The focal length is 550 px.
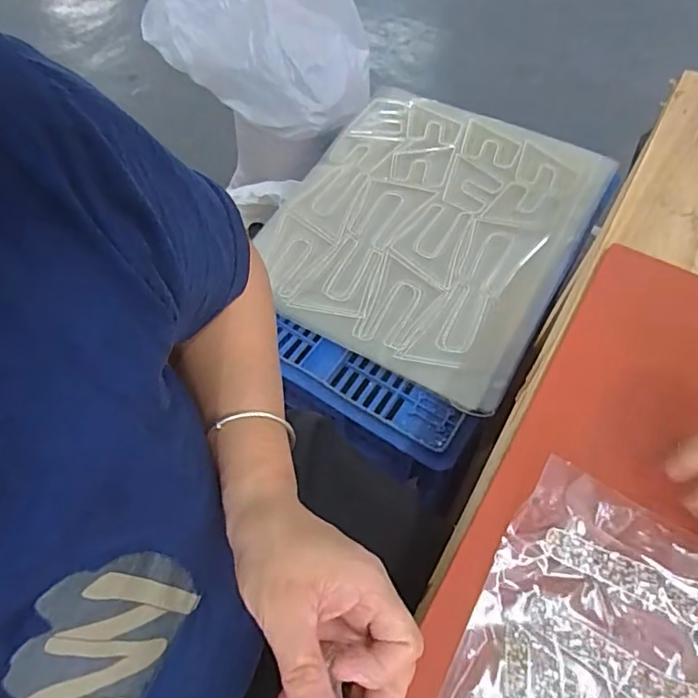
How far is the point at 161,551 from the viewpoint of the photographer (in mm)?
269

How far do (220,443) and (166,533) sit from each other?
0.067 m

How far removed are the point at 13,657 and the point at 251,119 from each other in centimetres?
118.4

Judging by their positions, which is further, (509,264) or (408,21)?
(408,21)

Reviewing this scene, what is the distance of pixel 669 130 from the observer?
2.177 feet

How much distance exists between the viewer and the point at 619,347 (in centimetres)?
49.4

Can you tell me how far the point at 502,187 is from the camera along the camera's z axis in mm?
969

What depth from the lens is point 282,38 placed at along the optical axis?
108.9cm

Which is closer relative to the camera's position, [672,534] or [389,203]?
[672,534]

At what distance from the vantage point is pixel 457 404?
2.571 ft

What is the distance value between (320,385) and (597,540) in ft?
1.516

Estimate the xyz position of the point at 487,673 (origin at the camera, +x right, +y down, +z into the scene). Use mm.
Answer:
(90, 212, 377)

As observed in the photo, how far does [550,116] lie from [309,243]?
148.6 centimetres

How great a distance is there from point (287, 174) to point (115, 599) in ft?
3.936

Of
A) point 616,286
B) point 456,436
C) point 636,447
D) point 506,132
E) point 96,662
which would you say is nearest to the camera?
point 96,662

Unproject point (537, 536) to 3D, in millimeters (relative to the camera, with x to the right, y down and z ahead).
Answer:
(135, 135, 413)

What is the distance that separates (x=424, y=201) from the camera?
960mm

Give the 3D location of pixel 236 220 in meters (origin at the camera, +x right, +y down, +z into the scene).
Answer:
(-0.073, -0.083, 0.351)

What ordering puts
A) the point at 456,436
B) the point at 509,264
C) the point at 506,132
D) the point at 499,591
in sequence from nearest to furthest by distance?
the point at 499,591 < the point at 456,436 < the point at 509,264 < the point at 506,132

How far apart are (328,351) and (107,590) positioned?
1.990ft

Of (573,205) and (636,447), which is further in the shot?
(573,205)

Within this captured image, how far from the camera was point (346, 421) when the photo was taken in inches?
31.40

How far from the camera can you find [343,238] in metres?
0.922
